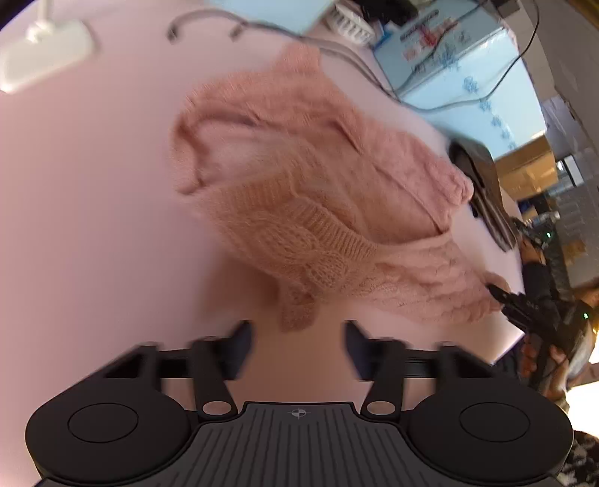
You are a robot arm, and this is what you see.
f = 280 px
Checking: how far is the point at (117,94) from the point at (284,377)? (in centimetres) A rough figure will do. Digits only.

24

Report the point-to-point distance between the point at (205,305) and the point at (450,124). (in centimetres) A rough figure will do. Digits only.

62

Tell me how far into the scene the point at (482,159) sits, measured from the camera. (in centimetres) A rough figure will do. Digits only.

52

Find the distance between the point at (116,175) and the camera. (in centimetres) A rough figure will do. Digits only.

14

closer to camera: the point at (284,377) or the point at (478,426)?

point at (478,426)

